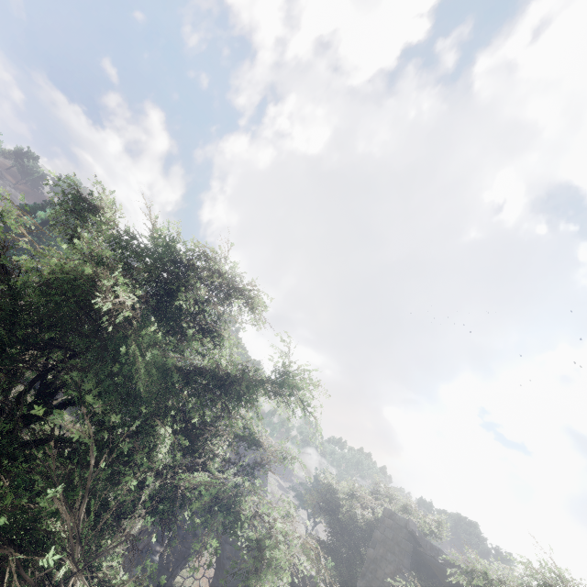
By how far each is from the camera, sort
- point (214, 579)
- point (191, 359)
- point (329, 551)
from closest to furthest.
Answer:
point (191, 359) < point (214, 579) < point (329, 551)

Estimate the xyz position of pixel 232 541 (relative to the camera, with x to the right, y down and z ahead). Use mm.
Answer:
(-2541, 10335, 12227)

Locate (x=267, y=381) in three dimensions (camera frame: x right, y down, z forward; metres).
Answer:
(-0.41, 1.37, 4.60)

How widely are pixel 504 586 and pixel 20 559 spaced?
662 centimetres

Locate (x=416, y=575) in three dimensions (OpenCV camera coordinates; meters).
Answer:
(6.40, 14.62, 15.22)

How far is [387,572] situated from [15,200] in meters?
104

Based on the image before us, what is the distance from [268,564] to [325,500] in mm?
20407

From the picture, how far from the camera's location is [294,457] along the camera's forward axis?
5293 millimetres

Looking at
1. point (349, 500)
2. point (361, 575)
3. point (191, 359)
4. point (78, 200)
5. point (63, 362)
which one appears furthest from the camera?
point (349, 500)

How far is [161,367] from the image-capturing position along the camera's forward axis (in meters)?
3.87

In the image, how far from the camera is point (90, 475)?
2264mm

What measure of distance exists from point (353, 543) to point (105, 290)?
964 inches

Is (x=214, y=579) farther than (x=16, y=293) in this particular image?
Yes

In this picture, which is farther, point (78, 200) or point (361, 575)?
point (361, 575)

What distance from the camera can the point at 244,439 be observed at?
6223mm

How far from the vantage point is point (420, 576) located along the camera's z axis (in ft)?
50.2

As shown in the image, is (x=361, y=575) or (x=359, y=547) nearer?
(x=361, y=575)

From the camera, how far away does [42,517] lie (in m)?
2.22

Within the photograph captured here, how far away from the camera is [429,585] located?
48.4ft

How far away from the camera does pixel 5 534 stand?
1.95 metres

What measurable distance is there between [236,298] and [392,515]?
1679cm

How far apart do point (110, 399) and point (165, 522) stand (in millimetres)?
2234

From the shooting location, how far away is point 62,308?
318cm
